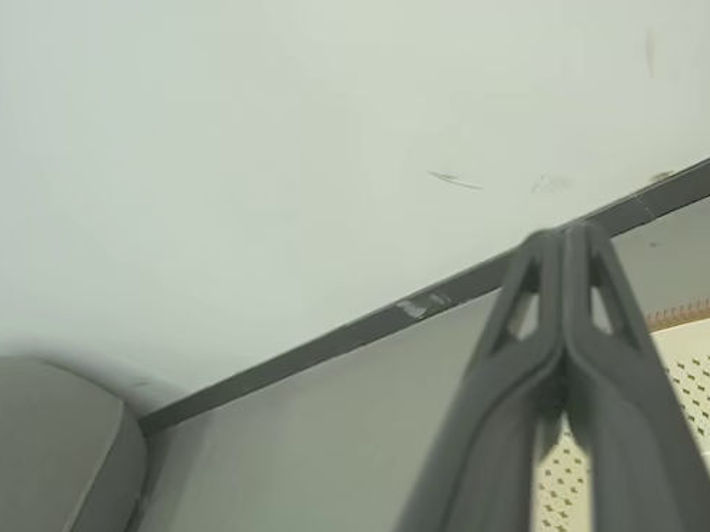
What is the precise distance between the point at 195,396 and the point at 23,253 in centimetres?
36.7

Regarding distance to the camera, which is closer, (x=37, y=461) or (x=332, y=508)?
(x=332, y=508)

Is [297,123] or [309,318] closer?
[297,123]

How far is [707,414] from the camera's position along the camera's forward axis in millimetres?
506

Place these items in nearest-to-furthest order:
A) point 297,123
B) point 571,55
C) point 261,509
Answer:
point 571,55
point 297,123
point 261,509

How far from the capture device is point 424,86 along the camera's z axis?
668 mm

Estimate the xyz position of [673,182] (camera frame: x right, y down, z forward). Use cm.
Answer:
(33.0, -8.7, 68.6)

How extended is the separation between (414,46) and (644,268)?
1.073 feet

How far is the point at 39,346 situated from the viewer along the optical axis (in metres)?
1.230

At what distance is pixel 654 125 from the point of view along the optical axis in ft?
2.096

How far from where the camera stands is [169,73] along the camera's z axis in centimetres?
72.7

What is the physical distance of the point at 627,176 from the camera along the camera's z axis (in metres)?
0.699

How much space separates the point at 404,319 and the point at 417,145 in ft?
1.023

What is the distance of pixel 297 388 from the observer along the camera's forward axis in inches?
42.87

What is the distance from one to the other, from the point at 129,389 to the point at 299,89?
0.771 meters

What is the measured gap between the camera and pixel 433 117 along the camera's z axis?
69.5cm

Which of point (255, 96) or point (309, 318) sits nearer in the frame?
point (255, 96)

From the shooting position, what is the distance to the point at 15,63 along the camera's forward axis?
0.763m

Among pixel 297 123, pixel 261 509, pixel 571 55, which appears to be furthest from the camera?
pixel 261 509

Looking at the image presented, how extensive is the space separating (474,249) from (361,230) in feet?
0.445

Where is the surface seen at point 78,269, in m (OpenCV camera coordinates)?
(-0.352, 0.002, 1.032)

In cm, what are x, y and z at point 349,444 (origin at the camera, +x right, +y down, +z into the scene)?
(-0.2, 22.1, 91.8)

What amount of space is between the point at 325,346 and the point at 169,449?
0.382 metres
